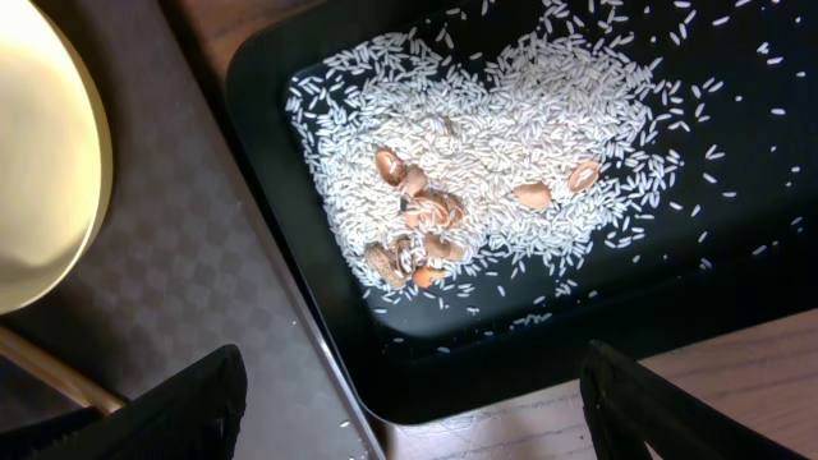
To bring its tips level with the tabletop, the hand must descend 12.6 centimetres.
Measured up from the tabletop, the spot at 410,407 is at 3.3 centimetres.
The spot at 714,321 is 2.9 centimetres above the tabletop.
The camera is 20.9 centimetres above the tabletop.
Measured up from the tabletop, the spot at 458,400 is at 3.4 centimetres.
